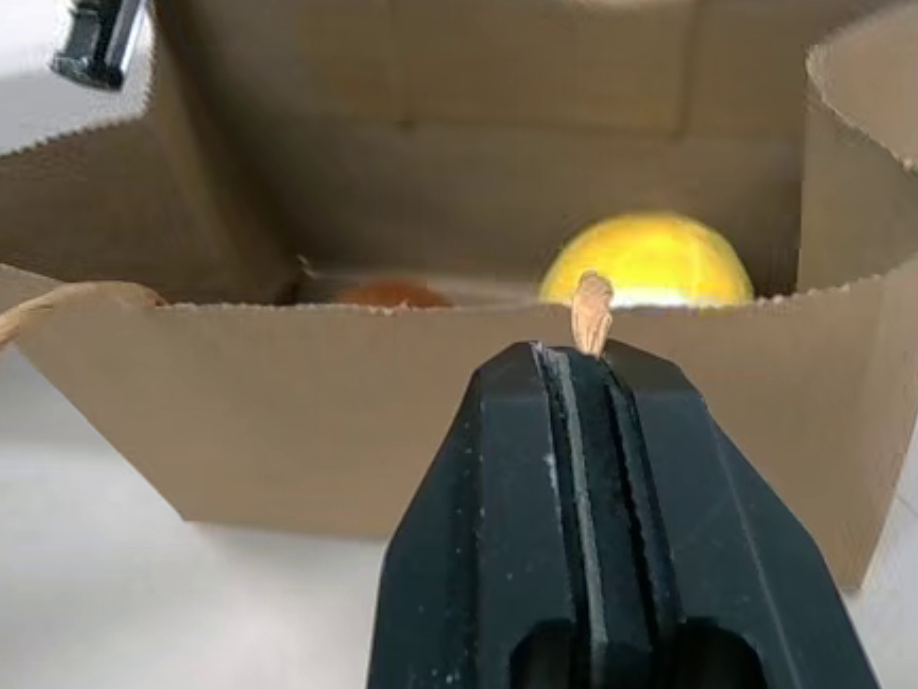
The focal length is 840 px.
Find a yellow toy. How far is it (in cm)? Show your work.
Pixel: (661, 260)
Endpoints: (554, 262), (737, 258)
Apparent size = √((737 − 554)² + (262 − 258)²) = 183 px
Real size ≈ 5.1 cm
Distance = focal length × real size ÷ apparent size = 840 × 5.1 ÷ 183 = 23.4 cm
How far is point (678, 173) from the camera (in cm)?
24.4
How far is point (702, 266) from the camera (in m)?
0.226
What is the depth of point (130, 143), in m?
0.211
